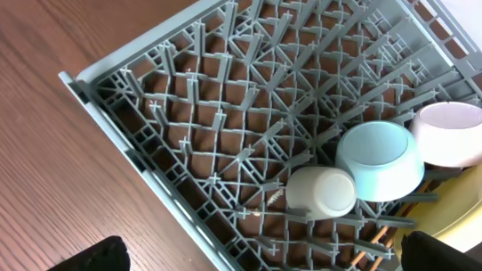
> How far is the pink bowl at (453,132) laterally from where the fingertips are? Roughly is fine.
I'd say 26 cm to the right.
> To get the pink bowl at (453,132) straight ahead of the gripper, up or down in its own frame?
Go down.
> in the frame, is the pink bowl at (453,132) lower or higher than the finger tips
In the frame, the pink bowl at (453,132) appears higher than the finger tips.
